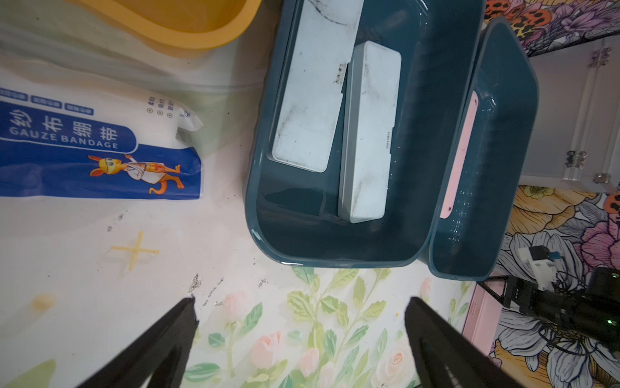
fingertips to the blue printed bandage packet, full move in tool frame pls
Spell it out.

thirteen centimetres left, then five centimetres up, then seven centimetres forward

